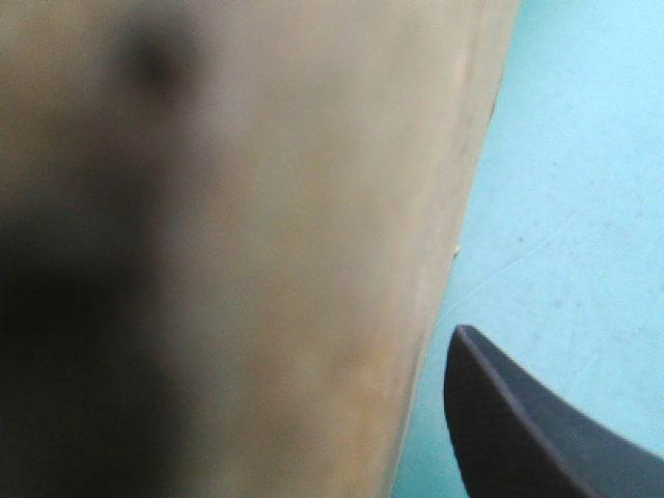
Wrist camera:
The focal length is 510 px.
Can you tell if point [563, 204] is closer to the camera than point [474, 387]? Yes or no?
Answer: No.
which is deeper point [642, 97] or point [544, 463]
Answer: Point [642, 97].
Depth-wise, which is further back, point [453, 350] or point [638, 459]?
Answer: Point [453, 350].
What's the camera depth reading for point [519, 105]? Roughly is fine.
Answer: 23 centimetres.
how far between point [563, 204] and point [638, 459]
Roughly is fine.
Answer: 15 centimetres.
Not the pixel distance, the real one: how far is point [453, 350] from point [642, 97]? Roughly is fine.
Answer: 18 centimetres.
